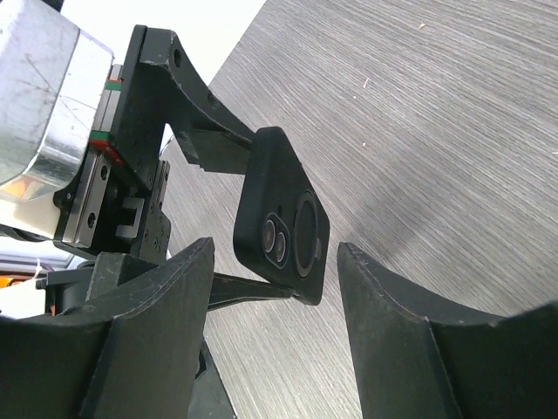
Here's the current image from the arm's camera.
- Find the depth of pixel (462,29). [mm]
- Roughly 293mm from the viewpoint.
- From the camera, how far is pixel (224,37)? [mm]
- Estimated at 543mm.
- Pixel (220,21): less than 200mm from camera? True or false?
- False
- Looking at this photo, what's the depth of pixel (194,234)? [mm]
- 458mm or so.
- Tell me the distance between the camera and pixel (30,149). [mm]
- It's roughly 75mm from the lens.
